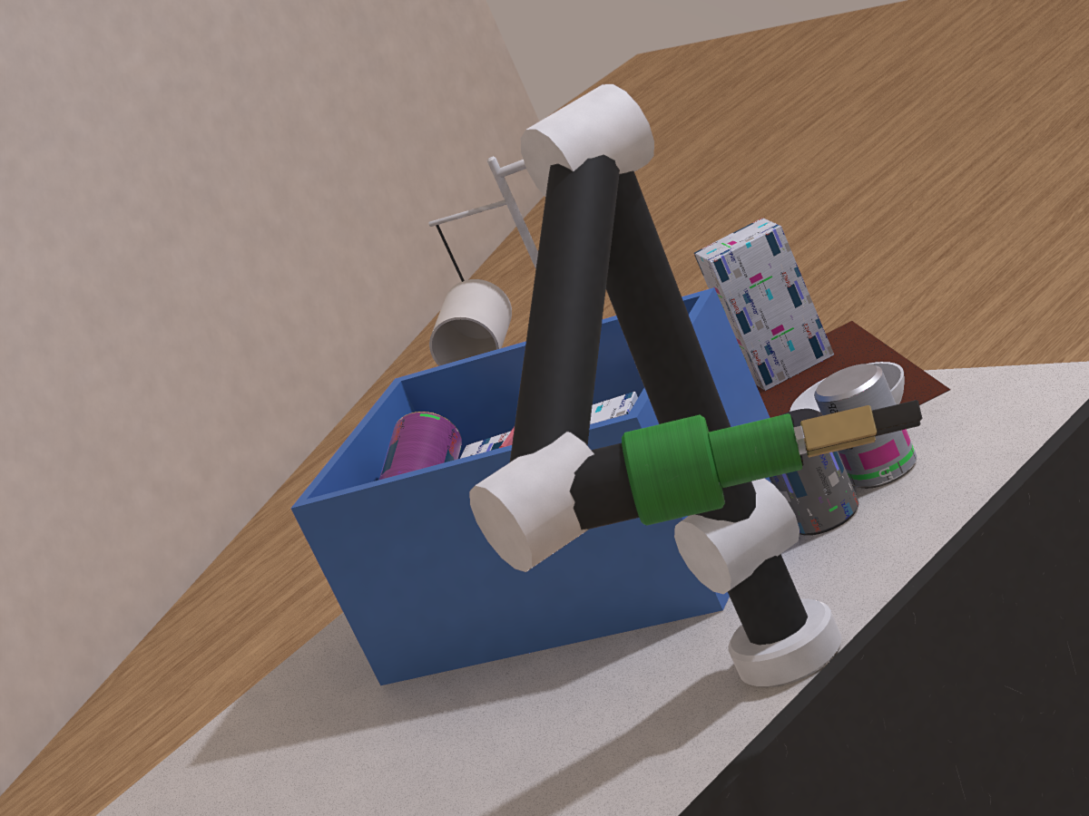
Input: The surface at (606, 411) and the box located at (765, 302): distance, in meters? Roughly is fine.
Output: ~0.4 metres
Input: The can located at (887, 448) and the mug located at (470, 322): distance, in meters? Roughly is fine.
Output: ~0.6 metres
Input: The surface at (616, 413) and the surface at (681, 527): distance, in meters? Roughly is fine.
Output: ~0.4 metres
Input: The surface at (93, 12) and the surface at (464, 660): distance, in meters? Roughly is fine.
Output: ~3.8 metres
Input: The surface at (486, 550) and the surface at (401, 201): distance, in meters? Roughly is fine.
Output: ~4.6 metres
